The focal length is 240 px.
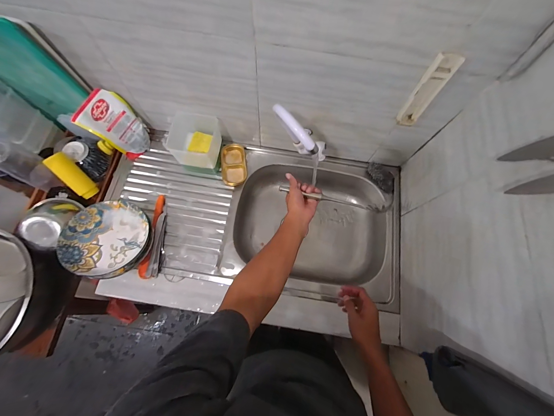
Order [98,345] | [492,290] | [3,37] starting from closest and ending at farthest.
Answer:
[492,290] → [3,37] → [98,345]

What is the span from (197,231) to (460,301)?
0.700 m

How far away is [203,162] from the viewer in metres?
0.757

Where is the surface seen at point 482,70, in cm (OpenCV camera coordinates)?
(42.6, -28.4, 49.6)

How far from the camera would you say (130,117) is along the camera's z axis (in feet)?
2.542

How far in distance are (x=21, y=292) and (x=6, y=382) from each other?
0.968 m

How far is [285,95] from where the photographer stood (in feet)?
2.104

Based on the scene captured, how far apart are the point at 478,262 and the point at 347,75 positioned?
19.03 inches

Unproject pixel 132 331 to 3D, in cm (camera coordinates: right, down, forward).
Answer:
(-81.0, 69.2, 134.0)

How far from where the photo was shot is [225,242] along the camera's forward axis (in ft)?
2.546

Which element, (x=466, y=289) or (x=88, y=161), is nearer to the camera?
(x=466, y=289)

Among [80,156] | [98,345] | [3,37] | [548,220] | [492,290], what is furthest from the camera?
[98,345]

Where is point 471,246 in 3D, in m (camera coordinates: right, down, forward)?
(0.404, 0.079, 0.497)

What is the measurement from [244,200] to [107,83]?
0.544 meters

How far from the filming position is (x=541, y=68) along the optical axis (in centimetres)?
40.9

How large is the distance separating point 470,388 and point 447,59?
23.55 inches

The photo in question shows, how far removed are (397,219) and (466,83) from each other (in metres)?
0.414

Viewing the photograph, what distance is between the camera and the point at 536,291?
0.365m

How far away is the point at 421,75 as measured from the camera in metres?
0.522

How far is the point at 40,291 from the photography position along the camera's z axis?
2.110 ft

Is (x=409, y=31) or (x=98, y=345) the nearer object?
(x=409, y=31)

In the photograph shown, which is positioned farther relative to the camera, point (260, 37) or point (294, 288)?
point (294, 288)

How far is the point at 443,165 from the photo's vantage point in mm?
635
